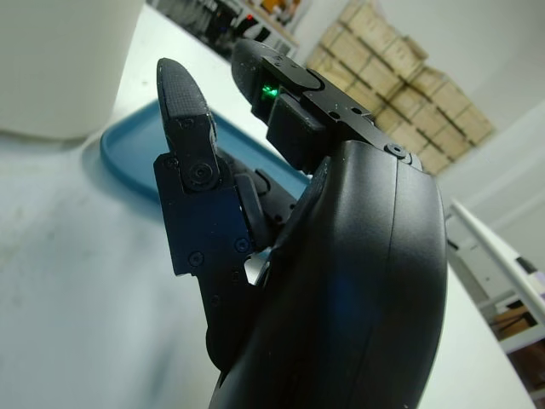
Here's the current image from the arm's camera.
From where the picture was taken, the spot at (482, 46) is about 296.8 cm away.
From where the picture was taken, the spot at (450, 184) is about 346.1 cm away.
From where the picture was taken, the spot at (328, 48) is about 298.2 cm away.
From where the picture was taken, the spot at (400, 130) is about 312.5 cm away.
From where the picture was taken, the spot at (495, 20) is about 283.8 cm away.
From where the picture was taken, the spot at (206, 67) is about 44.4 cm away.
